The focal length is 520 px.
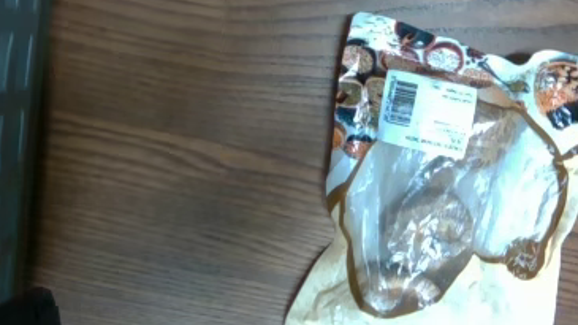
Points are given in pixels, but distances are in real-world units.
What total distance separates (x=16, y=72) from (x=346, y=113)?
0.168 m

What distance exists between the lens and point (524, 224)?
0.292 metres

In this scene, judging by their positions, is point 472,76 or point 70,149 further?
point 70,149

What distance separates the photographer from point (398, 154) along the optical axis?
278mm

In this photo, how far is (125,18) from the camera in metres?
0.292

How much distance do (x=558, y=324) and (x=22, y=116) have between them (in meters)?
0.337

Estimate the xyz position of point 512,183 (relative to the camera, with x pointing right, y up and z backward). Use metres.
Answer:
(0.127, -0.012, -0.285)

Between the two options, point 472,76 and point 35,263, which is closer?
point 472,76

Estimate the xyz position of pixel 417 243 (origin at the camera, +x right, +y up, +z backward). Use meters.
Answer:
(0.073, -0.046, -0.291)

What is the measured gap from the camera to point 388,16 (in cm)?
28.7

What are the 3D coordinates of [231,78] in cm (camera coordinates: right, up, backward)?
(-3.2, 4.8, -29.6)

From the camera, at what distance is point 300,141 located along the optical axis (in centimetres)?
30.2

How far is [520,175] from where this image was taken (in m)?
0.284

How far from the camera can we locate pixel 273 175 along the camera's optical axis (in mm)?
306

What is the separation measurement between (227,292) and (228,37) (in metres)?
0.153

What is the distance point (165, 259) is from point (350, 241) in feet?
0.367

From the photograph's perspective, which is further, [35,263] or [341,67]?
[35,263]

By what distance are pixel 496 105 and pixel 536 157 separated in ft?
0.126

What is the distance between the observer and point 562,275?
1.030ft

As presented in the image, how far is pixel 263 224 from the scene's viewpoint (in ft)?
1.024

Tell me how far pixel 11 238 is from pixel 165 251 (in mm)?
81
